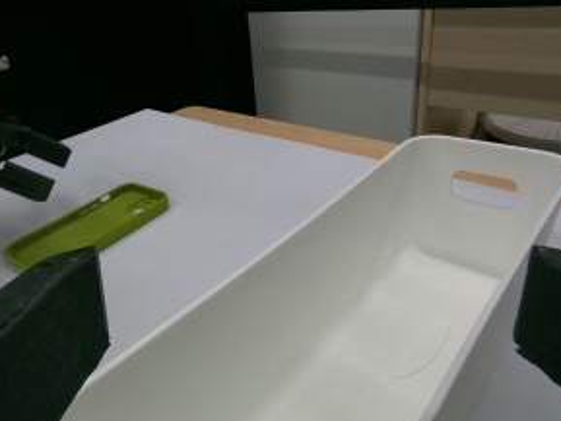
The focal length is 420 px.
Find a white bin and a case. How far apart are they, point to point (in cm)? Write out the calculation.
White bin: at (365, 321), depth: about 27.4 cm
Case: at (88, 226), depth: about 42.5 cm
Offset across the image: about 25.4 cm
Depth offset = 42.5 - 27.4 = 15.1 cm
Total distance = sqrt(offset across the image^2 + depth offset^2) = sqrt(25.4^2 + 15.1^2) = 29.5 cm
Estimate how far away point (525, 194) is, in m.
0.263
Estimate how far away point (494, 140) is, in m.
1.888
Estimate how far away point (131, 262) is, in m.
0.364
